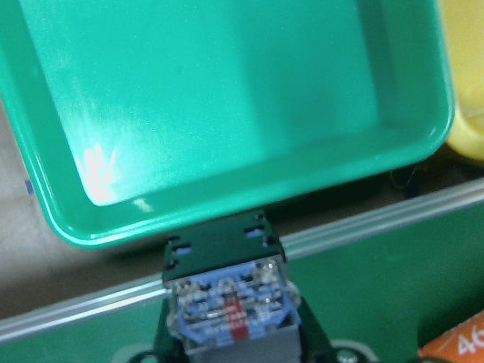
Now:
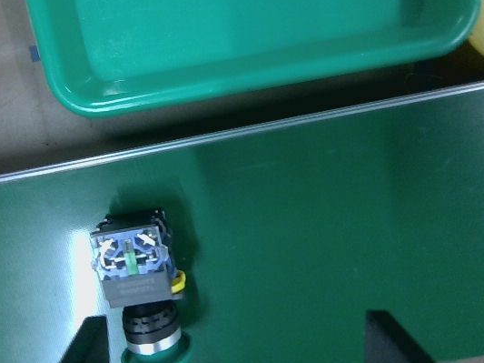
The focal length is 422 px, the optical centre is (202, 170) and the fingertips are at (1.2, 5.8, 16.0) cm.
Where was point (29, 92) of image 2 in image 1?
[29, 223]
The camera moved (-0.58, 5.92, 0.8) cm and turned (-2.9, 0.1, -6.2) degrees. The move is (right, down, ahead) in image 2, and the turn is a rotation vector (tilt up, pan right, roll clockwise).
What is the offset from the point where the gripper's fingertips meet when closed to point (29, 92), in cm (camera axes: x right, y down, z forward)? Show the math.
Match in image 1: (29, 223)
Lens distortion: small
Corrected for the turn = (29, 223) rotated by (2.9, -0.1, 6.2) degrees = (25, 183)
Shift in y = 183 - 92 = 91 px
Pixels from centre = 183 - 170 = 13 px
Depth = (focal length * move down - pixels from centre * move ahead) / shift = (422 * 5.92 - 13 * 0.8) / 91 = (2498.24 - 10.4) / 91 = 2487.84 / 91 = 27.3 cm
Right of the camera = (x - centre x) * depth / focal length = (29 - 202) * 27.3 / 422 = -11.2 cm
Down from the camera = (y - centre y) * depth / focal length = (92 - 170) * 27.3 / 422 = -5.0 cm
From the fingertips = (right, down, depth) - fingertips = (-11.2, -5.0, 27.3) - (1.2, 5.8, 16.0) = (-12.4, -10.8, 11.3) cm
Between the fingers? no
